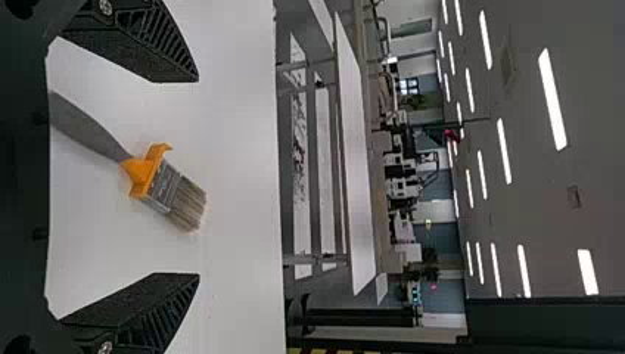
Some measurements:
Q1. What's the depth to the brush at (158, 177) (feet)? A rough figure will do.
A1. 1 ft

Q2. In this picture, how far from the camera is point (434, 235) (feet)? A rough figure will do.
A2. 41 ft

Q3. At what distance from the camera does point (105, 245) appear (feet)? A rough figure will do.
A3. 1 ft

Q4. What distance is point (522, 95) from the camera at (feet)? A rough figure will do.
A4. 16 ft

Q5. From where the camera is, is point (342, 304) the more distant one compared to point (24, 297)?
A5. yes

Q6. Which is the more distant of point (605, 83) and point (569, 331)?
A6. point (605, 83)

